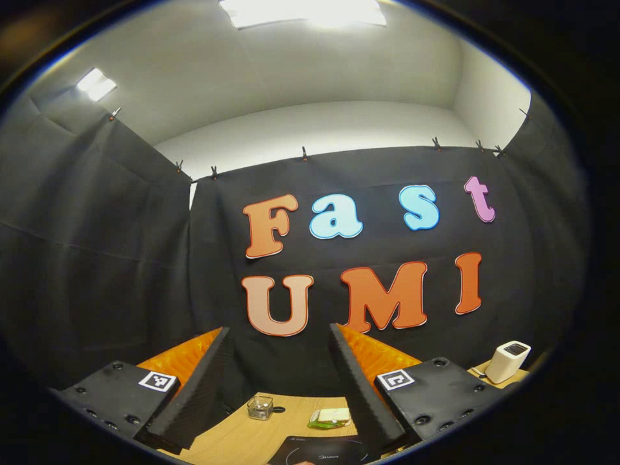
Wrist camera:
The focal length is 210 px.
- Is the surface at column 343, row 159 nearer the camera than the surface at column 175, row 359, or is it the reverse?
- The surface at column 175, row 359.
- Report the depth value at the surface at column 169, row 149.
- 210.9 cm.
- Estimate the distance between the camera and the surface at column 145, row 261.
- 56.6 cm.
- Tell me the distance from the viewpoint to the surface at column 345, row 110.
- 194.2 cm.
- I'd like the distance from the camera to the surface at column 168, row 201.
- 76.0 cm.
